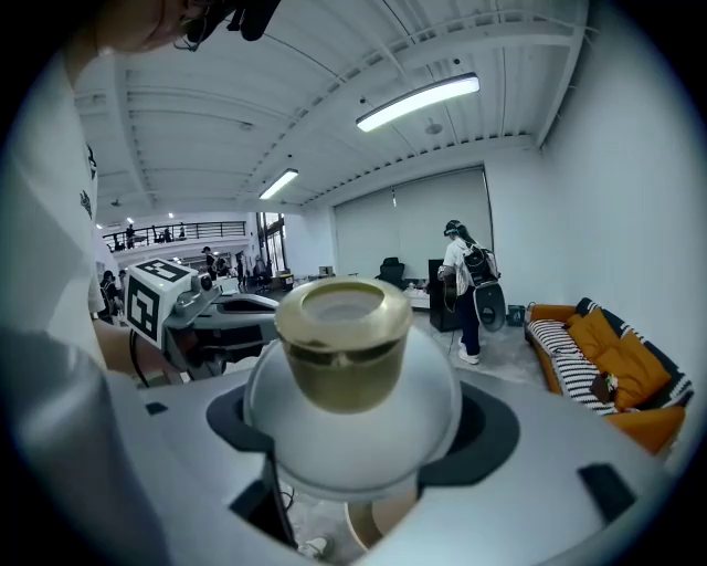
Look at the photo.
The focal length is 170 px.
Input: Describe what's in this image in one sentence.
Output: A fisheye wrist view of a gold-rimmed cup-like object held up close by the gripper, in a big white room with people in the background and an orange sofa on the right.
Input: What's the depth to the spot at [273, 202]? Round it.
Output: Roughly 4.2 m.
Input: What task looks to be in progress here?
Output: The gripper seems to be holding or moving a gold cup-like object.
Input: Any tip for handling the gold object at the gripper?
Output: Keep it upright and grip the sides gently.
